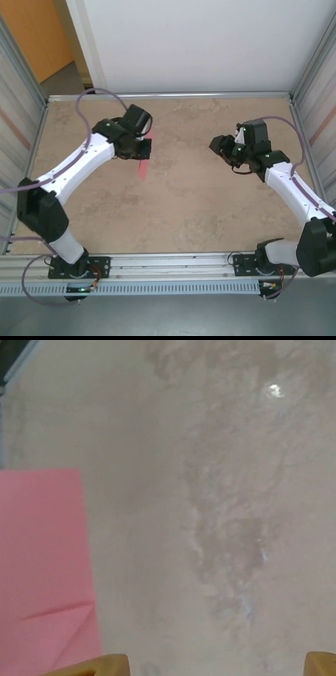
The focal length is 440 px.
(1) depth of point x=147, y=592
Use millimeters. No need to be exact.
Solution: About 432mm from the camera.
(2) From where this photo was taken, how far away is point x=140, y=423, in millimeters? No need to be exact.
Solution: Depth: 449mm.
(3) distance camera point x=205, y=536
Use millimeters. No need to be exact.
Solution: Approximately 366mm.
